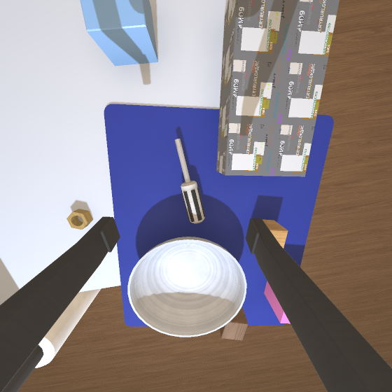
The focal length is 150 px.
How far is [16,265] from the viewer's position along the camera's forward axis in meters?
0.249

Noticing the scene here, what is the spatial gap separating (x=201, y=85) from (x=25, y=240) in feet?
1.163

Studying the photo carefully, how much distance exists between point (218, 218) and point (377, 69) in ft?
4.995

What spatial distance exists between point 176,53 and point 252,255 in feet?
1.028

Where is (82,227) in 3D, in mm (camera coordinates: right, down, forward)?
(-168, 46, 222)

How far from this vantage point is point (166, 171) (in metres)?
0.218

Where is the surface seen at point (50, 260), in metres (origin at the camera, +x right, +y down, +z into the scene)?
(-0.240, 0.107, 0.249)

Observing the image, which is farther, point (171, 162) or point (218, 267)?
point (218, 267)

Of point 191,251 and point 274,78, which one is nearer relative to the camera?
point 274,78

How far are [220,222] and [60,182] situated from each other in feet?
0.806

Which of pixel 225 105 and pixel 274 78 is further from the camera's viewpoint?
pixel 225 105

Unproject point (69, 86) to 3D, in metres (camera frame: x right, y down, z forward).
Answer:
(-0.160, -0.139, 0.191)

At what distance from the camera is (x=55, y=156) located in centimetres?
21.0

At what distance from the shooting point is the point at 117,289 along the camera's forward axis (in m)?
1.249

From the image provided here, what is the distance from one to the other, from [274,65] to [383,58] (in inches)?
58.96

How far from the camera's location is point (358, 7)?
2.790 ft

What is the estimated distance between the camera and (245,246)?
0.253 metres

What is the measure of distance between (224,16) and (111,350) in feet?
7.298

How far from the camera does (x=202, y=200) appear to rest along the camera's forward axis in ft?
0.757

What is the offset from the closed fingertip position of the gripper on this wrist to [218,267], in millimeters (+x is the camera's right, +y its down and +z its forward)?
(48, 97, 145)

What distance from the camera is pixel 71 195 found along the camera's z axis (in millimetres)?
224

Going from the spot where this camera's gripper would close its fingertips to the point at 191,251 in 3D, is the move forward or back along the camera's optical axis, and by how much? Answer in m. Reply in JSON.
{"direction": "forward", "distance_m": 0.140}

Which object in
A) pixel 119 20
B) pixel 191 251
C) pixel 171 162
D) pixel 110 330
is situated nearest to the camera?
pixel 119 20

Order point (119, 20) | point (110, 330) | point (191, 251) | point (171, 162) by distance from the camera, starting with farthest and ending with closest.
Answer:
point (110, 330)
point (191, 251)
point (171, 162)
point (119, 20)

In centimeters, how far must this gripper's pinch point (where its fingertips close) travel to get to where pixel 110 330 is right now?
188.0

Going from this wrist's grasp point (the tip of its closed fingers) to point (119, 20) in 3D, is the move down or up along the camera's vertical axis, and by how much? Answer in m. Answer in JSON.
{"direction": "up", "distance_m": 0.179}

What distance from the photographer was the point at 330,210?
114.5cm
